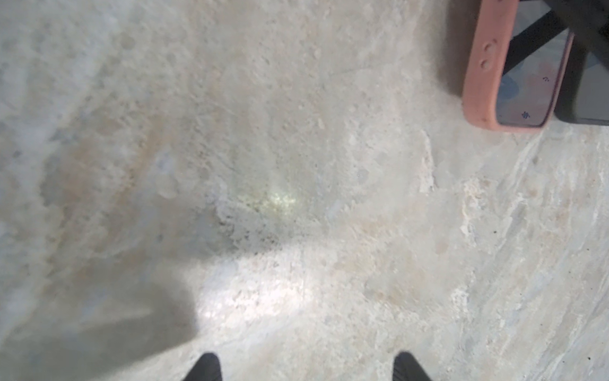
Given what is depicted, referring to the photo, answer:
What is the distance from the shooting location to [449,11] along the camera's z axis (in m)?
0.123

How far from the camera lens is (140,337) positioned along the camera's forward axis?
9.9cm

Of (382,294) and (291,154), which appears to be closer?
(291,154)

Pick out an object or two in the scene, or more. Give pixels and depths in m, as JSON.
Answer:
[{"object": "pink phone case", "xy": [486, 6], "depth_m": 0.116}]

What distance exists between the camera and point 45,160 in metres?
0.077

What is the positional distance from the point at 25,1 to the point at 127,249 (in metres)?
0.054

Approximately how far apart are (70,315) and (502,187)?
6.90 inches

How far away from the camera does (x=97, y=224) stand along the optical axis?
8.6 centimetres

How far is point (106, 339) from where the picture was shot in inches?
3.72

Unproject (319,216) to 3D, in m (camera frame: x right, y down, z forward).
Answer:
(0.005, 0.008, 0.119)

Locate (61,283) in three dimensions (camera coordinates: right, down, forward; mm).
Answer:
(-57, 20, 85)

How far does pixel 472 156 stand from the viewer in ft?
0.500

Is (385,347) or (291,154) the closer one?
(291,154)

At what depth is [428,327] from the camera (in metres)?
0.170

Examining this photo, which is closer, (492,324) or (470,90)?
(470,90)

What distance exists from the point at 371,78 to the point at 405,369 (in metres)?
0.079

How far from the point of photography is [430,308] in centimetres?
16.6

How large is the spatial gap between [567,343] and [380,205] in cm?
24.1
